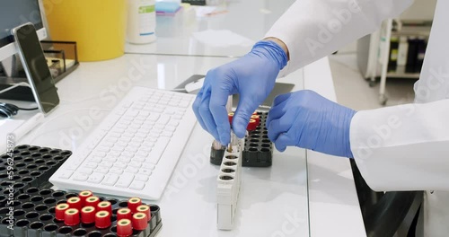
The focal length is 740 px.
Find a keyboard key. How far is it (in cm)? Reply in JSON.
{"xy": [158, 150], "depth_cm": 108.5}
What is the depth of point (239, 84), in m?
1.094
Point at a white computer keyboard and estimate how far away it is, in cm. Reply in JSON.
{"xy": [132, 146], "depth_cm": 108.5}
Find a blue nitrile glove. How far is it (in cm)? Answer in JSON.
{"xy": [242, 83], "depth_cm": 109.3}
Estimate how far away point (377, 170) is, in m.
1.031
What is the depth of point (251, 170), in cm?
107.3
